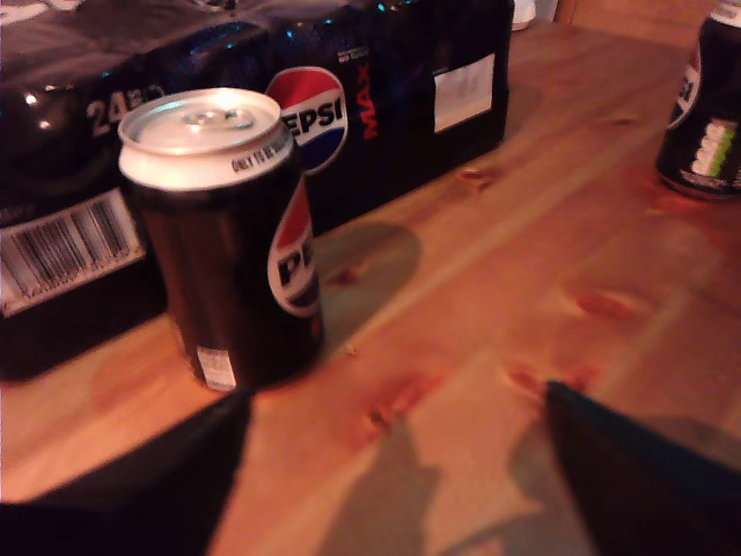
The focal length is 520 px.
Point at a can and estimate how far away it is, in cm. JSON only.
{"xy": [210, 159], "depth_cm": 16.4}
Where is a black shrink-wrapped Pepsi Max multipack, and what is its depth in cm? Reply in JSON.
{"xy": [389, 89], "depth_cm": 31.3}
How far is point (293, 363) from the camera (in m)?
0.226
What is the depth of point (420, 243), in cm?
31.8
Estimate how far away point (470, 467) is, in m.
0.202
